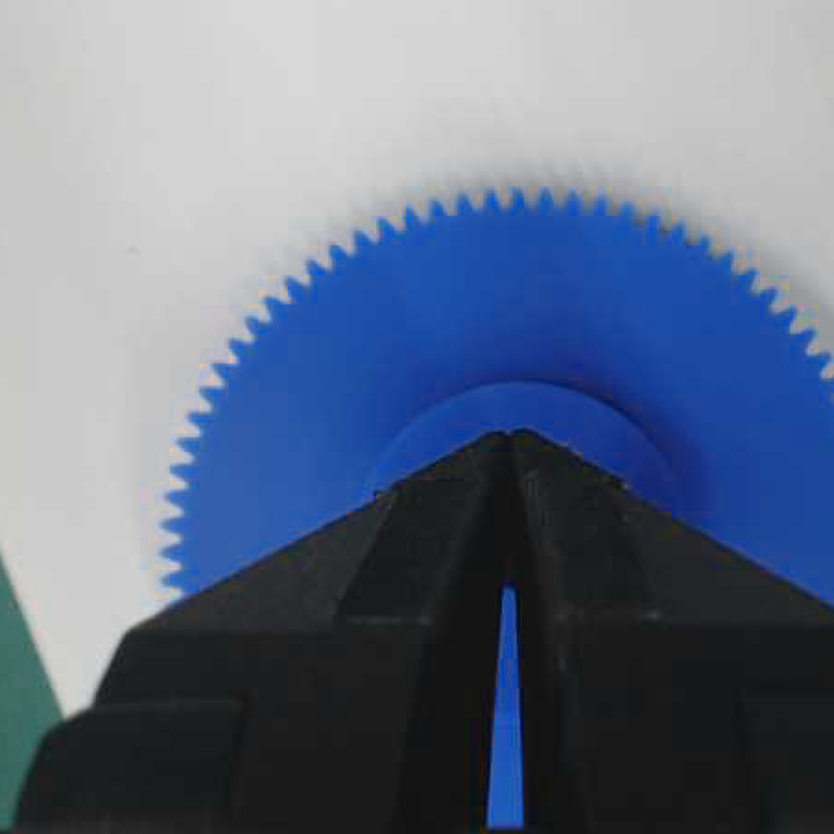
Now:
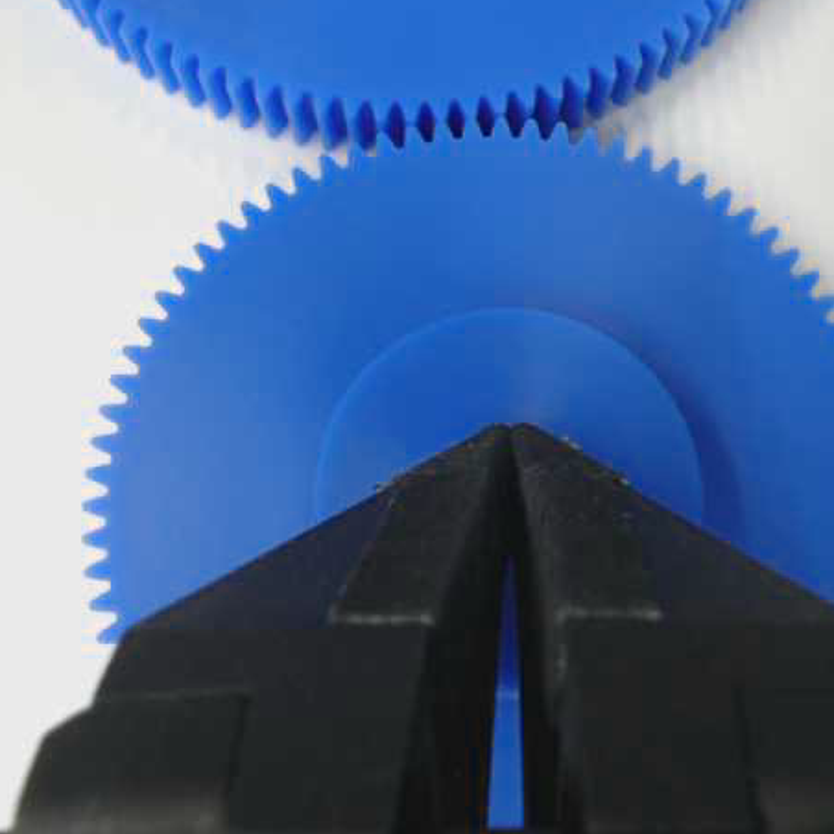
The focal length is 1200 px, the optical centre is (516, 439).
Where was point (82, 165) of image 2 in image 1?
out of view
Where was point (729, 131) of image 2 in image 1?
out of view
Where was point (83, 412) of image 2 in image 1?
out of view
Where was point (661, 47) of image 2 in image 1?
out of view
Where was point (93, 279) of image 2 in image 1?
out of view
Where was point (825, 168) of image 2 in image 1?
out of view
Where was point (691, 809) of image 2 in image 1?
on the gripper
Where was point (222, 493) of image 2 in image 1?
out of view
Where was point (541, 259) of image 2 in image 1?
out of view
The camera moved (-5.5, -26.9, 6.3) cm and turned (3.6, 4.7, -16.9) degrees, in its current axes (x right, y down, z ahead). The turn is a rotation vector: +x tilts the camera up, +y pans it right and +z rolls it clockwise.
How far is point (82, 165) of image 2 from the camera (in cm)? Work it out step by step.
In image 1: out of view, so can't triangulate
Depth by eye: about 21.2 cm
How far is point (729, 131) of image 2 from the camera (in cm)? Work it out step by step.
In image 1: out of view, so can't triangulate
Depth by eye: about 21.0 cm
